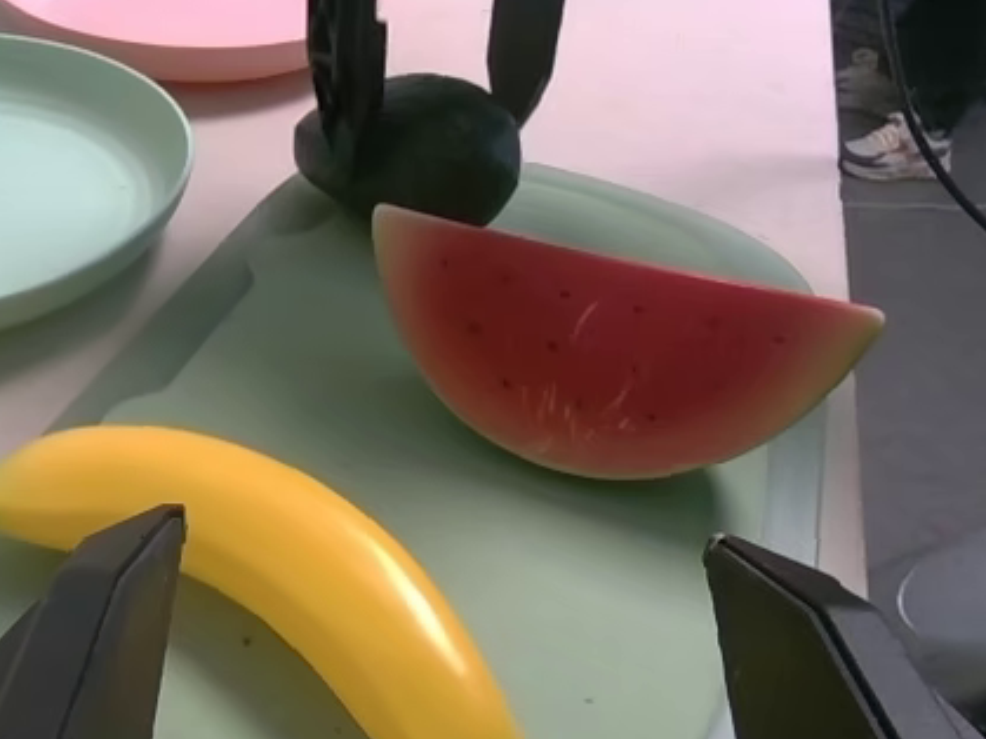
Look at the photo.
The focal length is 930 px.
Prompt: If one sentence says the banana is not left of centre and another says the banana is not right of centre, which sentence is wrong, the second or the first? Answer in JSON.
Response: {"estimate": "the first"}

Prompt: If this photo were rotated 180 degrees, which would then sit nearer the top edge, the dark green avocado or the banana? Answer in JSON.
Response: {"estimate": "the banana"}

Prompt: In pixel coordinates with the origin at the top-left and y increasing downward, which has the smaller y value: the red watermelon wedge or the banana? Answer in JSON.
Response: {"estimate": "the red watermelon wedge"}

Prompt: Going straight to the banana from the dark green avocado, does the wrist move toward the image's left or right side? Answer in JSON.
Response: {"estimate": "left"}

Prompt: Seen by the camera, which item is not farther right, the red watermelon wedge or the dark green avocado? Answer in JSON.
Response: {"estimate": "the dark green avocado"}

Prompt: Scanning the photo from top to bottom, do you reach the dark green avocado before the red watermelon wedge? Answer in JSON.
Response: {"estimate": "yes"}

